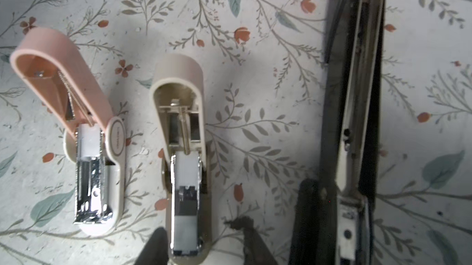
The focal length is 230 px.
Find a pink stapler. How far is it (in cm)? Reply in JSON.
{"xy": [65, 72], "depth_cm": 10.0}
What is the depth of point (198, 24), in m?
0.171
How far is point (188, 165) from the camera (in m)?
0.129
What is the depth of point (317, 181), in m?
0.138
